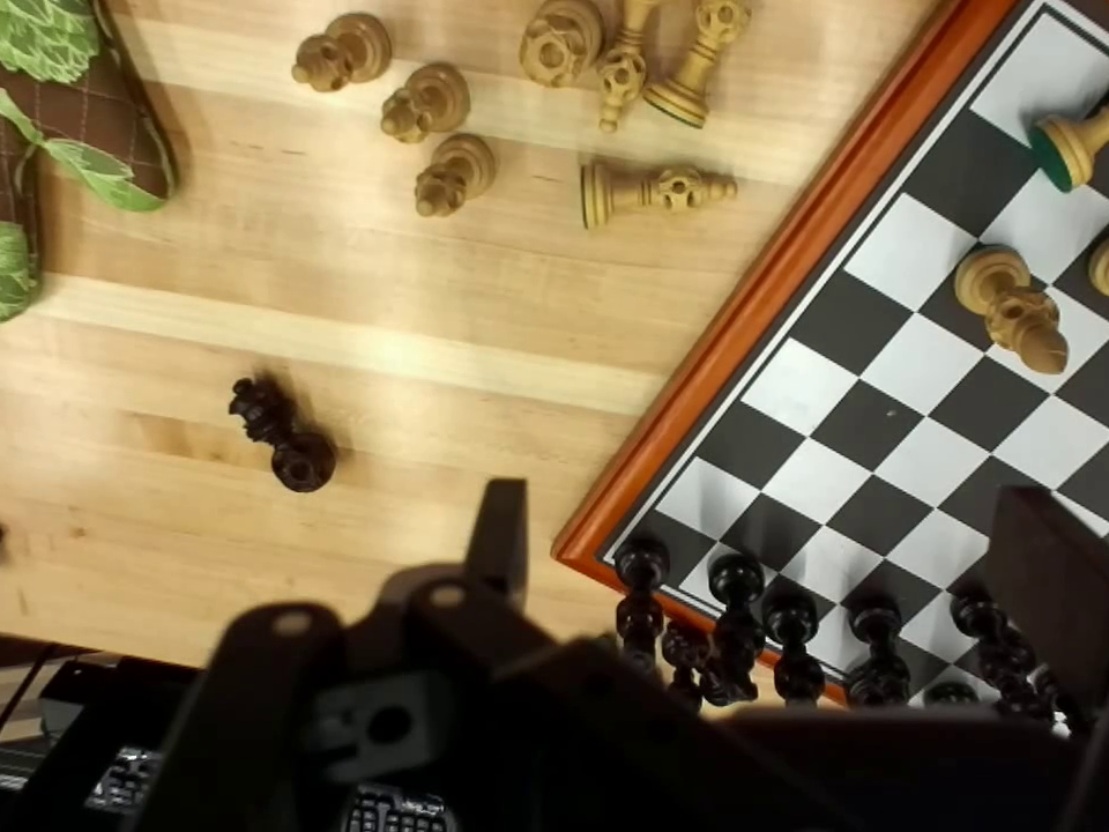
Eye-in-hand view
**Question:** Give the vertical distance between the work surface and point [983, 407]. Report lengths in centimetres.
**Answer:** 1.7 cm.

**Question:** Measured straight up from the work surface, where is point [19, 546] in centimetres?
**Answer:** 0.0 cm.

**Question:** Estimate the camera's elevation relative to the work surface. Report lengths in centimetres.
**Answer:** 38.2 cm.

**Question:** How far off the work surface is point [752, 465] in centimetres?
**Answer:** 1.8 cm.

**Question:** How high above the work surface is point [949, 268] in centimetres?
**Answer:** 1.7 cm.

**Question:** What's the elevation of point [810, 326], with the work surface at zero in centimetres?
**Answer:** 1.7 cm.

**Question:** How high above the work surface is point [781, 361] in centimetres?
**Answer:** 1.7 cm.

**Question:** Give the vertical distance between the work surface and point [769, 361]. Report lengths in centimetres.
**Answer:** 1.7 cm.

